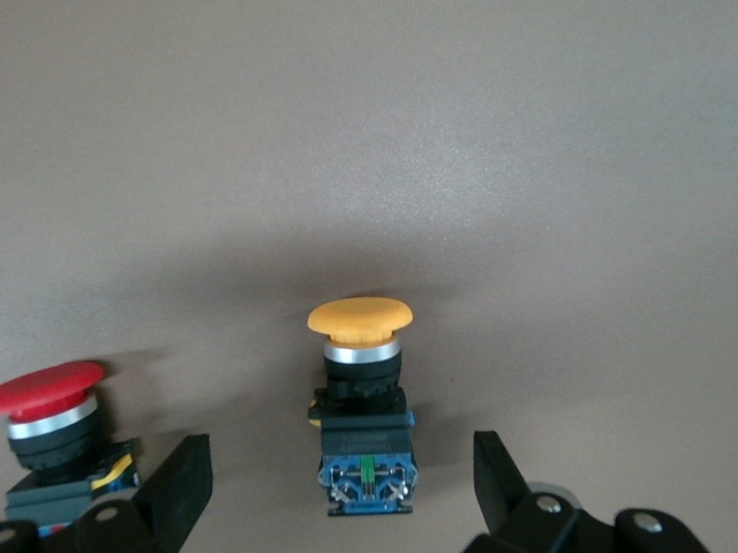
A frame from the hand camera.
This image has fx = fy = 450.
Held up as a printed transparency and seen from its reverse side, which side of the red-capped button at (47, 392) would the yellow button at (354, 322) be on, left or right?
Left

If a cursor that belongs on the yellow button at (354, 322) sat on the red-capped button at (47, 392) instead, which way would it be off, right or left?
Left

